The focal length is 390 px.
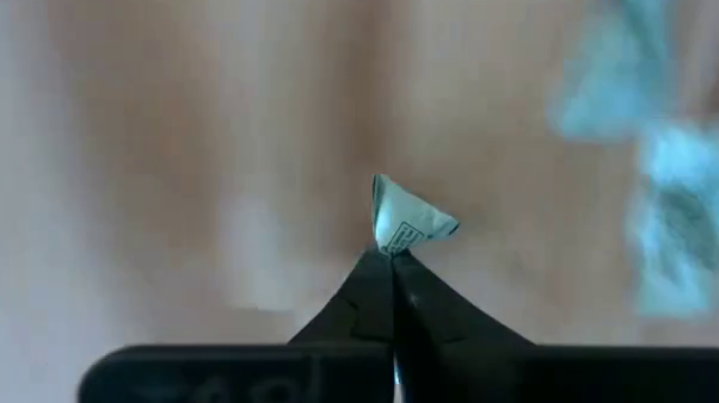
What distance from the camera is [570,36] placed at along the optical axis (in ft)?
0.334

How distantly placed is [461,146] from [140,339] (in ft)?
0.356

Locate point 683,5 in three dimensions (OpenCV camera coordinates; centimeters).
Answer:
(8.7, -5.3, 10.3)

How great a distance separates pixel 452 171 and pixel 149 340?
0.101m

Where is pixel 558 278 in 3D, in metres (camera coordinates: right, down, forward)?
(0.064, 0.025, 0.124)

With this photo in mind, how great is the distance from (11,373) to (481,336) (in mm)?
134

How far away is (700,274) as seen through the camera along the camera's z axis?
0.429ft

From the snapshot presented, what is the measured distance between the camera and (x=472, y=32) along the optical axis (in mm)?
99

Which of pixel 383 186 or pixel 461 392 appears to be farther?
pixel 383 186

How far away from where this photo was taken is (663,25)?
0.104 metres

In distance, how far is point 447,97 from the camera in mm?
103

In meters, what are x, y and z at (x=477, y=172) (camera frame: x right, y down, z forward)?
(0.033, -0.008, 0.110)

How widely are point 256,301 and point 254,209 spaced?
1.12 inches

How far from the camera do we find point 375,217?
0.348 ft

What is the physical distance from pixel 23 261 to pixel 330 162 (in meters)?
0.086

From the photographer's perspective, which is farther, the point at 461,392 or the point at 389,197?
the point at 389,197

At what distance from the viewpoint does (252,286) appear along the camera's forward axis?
0.368ft

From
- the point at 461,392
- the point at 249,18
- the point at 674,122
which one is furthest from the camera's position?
the point at 674,122

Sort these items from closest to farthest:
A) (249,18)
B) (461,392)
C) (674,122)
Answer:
(461,392) < (249,18) < (674,122)

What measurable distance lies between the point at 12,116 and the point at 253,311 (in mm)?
78

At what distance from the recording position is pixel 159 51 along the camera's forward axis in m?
0.091

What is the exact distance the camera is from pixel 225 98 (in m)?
0.096
